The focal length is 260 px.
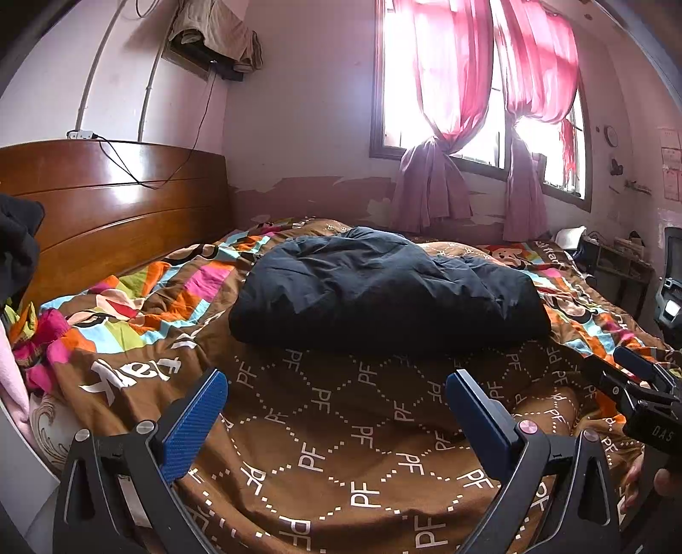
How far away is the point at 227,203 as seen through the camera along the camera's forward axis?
142.5 centimetres

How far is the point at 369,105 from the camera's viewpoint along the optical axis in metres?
1.232

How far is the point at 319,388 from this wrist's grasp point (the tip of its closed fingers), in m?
0.221

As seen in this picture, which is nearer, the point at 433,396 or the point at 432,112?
the point at 433,396

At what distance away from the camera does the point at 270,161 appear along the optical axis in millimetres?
1398

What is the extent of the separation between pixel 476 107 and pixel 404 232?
3.064ft

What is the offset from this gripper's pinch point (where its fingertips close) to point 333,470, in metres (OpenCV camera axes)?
(-0.003, 0.140, 0.093)

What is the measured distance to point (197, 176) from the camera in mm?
1077

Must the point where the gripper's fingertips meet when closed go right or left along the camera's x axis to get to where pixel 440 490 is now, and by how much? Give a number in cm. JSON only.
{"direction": "right", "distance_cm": 9.6}

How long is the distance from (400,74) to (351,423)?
1.733m

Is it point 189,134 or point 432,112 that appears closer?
point 189,134

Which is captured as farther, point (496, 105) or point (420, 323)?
point (496, 105)

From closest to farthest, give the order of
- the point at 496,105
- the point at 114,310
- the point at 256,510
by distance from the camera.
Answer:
the point at 256,510, the point at 114,310, the point at 496,105

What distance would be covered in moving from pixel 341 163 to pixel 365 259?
1208mm

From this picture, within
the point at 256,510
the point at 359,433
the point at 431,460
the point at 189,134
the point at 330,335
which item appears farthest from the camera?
the point at 189,134

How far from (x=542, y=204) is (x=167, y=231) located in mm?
2094

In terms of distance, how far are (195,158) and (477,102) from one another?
160.0 cm

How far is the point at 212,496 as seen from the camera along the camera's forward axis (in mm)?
142

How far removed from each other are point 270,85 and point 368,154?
79.3cm

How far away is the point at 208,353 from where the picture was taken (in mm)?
364

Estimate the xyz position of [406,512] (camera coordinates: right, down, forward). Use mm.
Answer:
(56, 175, 155)

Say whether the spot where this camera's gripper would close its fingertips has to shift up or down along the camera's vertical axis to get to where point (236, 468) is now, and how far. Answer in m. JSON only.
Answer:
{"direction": "down", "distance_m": 0.122}

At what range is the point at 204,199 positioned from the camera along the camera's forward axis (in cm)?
116.7

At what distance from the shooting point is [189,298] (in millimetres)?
569

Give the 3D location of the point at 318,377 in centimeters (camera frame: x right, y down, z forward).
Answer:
(-2.5, 11.0, 34.4)

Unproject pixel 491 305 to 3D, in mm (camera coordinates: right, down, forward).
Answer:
(239, 14, 357)

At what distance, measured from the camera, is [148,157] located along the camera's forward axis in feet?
2.343
